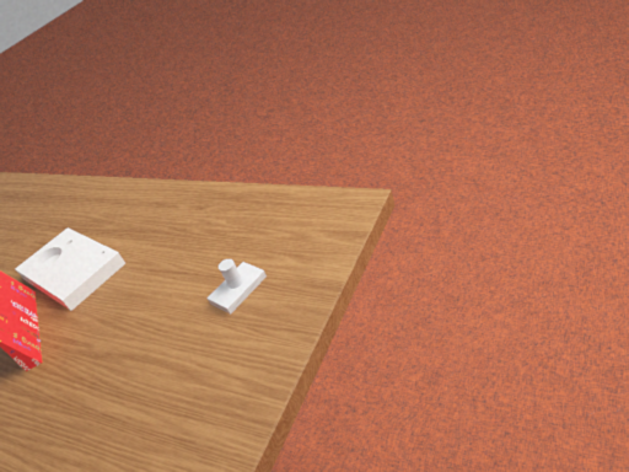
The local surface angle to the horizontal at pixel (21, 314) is 74 deg.
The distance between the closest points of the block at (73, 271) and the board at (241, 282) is 17.2 centimetres.
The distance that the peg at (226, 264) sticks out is 3.0 centimetres.
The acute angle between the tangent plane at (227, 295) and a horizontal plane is 1 deg.
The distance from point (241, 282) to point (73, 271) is 24.8 centimetres.
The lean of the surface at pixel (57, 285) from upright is 89 deg.
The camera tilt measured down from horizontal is 39 deg.
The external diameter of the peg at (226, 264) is 1.7 centimetres.
